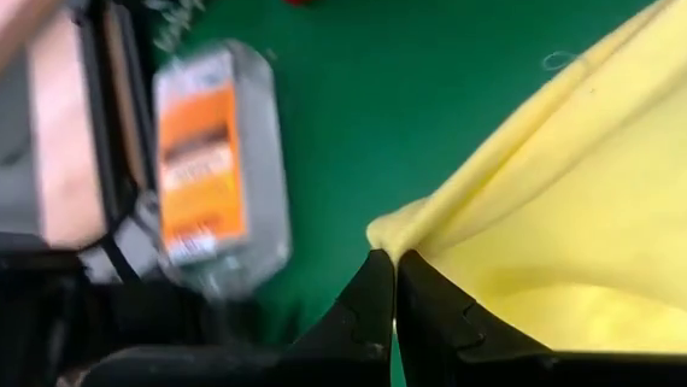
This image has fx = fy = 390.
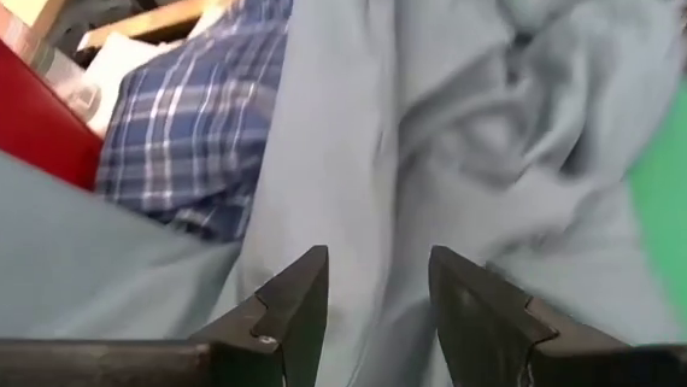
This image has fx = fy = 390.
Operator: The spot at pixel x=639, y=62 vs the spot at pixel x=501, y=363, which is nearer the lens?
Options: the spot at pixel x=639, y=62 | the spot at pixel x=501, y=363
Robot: the spot at pixel x=501, y=363
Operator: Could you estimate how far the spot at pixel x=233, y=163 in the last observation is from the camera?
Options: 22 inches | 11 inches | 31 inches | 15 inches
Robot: 11 inches
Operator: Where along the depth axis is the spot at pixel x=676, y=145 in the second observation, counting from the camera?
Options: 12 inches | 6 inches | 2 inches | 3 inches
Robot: 12 inches
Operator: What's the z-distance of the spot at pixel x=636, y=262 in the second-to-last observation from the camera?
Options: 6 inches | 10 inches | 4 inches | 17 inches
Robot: 6 inches
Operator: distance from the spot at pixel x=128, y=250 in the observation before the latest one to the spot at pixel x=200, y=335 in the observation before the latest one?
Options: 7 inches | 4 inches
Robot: 4 inches
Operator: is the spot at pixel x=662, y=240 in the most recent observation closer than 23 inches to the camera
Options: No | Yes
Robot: Yes
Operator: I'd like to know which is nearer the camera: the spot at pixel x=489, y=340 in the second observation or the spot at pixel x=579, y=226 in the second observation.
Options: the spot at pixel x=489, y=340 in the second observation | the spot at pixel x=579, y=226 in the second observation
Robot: the spot at pixel x=489, y=340 in the second observation
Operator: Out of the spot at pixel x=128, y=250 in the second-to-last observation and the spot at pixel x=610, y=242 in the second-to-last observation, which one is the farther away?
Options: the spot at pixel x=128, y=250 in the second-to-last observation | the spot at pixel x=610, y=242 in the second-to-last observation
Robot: the spot at pixel x=128, y=250 in the second-to-last observation
